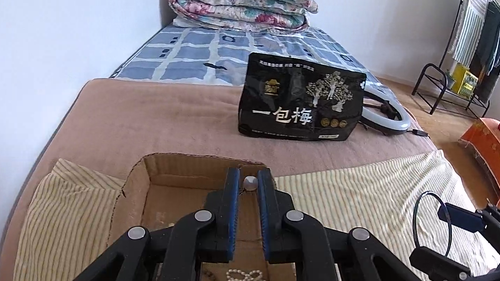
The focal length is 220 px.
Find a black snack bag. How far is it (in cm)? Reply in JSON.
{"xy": [301, 105], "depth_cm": 37.6}
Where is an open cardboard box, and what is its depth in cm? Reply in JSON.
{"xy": [162, 174], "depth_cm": 26.8}
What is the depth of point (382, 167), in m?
0.37
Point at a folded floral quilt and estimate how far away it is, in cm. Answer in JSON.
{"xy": [242, 1], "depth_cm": 92.9}
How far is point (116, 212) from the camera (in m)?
0.18
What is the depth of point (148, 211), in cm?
23.8
